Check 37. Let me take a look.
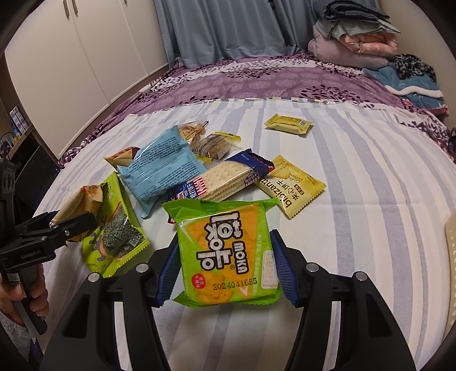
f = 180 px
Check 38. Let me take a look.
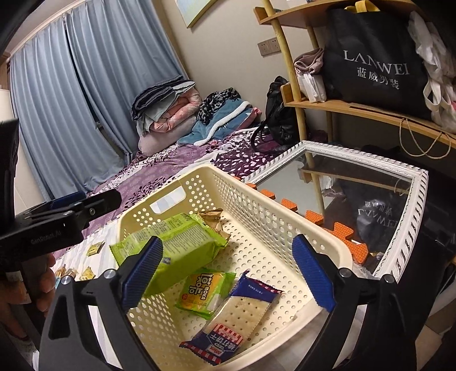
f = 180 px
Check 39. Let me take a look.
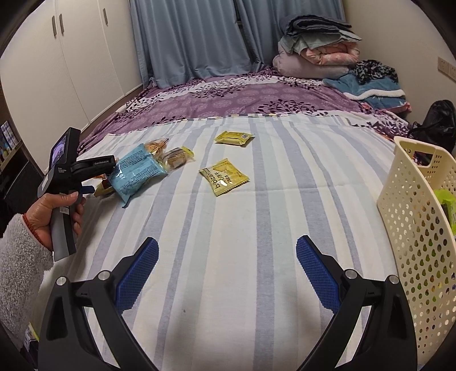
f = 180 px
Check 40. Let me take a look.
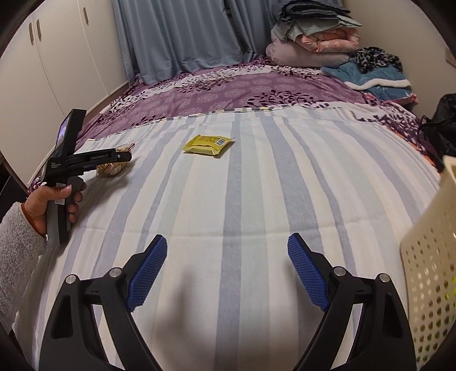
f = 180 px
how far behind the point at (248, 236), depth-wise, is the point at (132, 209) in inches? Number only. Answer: 2.0
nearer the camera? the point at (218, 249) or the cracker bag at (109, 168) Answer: point at (218, 249)
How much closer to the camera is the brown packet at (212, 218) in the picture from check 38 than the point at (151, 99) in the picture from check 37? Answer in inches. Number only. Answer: 21.3
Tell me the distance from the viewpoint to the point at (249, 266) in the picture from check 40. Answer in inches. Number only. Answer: 5.6
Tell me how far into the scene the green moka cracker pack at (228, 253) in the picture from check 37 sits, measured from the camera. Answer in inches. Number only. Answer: 3.9
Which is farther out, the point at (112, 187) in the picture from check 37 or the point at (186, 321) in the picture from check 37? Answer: point at (112, 187) in the picture from check 37
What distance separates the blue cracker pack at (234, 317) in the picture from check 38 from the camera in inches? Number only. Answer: 5.9
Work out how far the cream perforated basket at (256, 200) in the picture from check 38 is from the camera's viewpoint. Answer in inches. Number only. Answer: 7.6
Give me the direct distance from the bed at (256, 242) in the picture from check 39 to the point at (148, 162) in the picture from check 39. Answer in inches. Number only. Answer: 9.1
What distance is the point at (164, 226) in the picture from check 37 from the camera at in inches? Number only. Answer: 7.5
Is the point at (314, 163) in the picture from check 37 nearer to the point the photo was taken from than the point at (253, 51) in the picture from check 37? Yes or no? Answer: Yes.
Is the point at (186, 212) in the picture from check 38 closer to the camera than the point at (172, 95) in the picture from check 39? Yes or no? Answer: Yes.
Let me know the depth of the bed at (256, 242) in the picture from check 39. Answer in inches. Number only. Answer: 7.7
